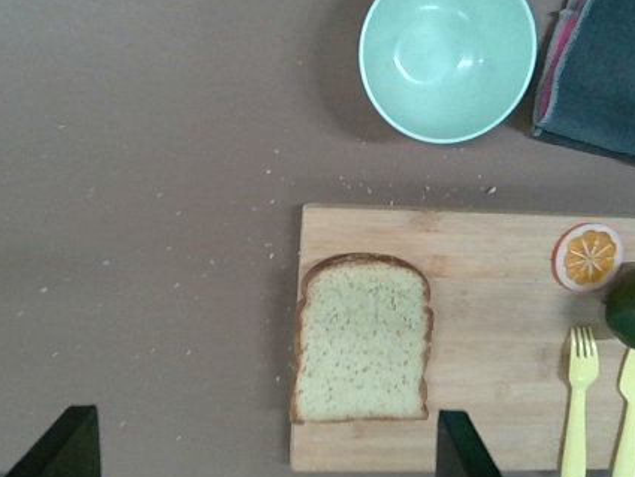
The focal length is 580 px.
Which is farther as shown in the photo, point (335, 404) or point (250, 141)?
point (335, 404)

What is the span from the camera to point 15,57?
40.6 centimetres

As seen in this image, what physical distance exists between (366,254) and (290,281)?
0.224 feet

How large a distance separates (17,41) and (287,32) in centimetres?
19.4

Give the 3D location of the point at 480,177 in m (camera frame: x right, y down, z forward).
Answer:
(0.129, -0.049, 0.459)

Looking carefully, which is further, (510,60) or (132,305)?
(132,305)

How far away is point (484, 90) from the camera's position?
40.7 centimetres

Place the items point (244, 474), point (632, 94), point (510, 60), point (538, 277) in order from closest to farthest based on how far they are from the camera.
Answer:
point (510, 60), point (632, 94), point (538, 277), point (244, 474)

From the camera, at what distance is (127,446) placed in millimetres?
506

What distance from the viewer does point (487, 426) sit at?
51.2 cm

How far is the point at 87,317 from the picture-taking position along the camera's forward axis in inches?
18.45

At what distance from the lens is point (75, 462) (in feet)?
0.449

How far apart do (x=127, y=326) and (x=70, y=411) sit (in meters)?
0.343

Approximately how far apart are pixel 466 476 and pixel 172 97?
0.366m

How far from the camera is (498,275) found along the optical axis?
0.470 metres

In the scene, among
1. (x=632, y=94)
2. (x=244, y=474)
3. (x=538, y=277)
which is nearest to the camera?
(x=632, y=94)

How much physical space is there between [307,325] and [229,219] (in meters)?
0.102

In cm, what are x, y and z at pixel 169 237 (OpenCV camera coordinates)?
(-11.6, -0.1, 45.4)

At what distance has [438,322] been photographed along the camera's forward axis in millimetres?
479

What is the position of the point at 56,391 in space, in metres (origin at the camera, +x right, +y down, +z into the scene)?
(-0.219, 0.128, 0.486)

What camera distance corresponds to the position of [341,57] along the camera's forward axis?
16.70 inches

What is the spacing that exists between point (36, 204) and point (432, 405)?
1.191 ft

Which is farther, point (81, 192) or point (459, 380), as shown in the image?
point (459, 380)
